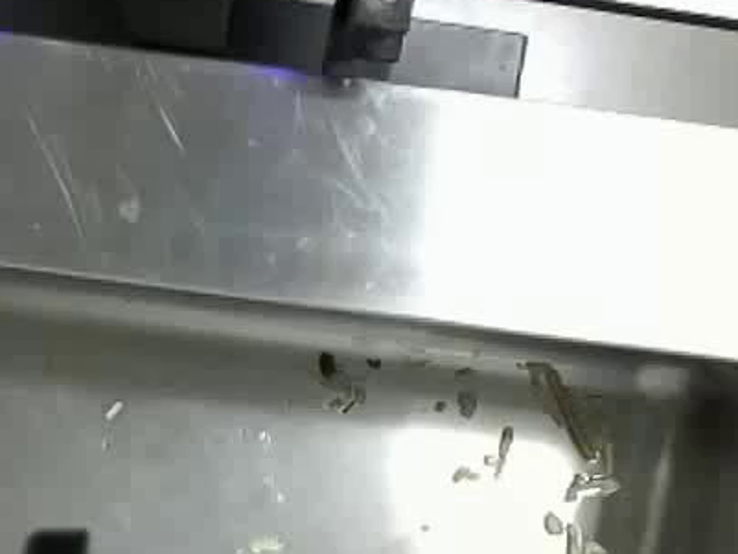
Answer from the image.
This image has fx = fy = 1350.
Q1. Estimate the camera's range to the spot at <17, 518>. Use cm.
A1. 59.3

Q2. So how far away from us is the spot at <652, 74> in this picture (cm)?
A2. 136.2

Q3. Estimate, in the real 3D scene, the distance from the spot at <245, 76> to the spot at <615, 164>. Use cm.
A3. 15.6

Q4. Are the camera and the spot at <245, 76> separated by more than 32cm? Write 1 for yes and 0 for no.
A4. 1

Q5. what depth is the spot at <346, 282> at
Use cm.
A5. 56.2

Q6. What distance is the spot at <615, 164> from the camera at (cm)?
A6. 58.1

